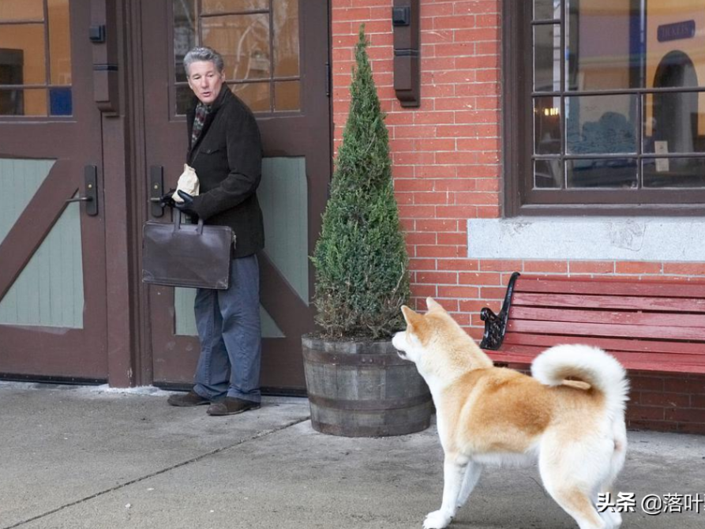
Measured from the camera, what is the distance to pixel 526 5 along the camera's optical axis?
13069mm

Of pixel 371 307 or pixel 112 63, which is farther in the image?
pixel 112 63

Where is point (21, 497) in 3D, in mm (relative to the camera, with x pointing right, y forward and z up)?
(-1567, 10659, -1105)

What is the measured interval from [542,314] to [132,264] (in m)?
3.64

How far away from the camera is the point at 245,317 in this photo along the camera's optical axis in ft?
45.0

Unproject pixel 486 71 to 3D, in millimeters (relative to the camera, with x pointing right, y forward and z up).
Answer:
(773, 12960, 1112)

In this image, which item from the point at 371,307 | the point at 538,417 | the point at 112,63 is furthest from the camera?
the point at 112,63

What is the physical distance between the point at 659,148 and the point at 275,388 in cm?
329

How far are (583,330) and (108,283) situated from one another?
4038 mm

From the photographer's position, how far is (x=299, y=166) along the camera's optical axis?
47.0ft

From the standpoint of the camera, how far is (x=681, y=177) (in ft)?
41.9

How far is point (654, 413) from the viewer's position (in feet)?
41.9

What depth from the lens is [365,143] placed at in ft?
41.2

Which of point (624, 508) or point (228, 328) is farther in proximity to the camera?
point (228, 328)

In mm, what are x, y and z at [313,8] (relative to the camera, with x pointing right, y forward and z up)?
(-242, 14071, 1602)

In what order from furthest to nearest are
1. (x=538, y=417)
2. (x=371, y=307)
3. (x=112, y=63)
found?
(x=112, y=63) → (x=371, y=307) → (x=538, y=417)

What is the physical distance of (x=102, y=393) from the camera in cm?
1503

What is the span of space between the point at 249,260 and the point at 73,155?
2057 millimetres

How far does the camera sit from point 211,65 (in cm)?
1345

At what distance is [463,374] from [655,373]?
3.66 metres

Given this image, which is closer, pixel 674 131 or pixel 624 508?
pixel 624 508

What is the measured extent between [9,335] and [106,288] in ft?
3.56

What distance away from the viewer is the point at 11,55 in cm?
1550
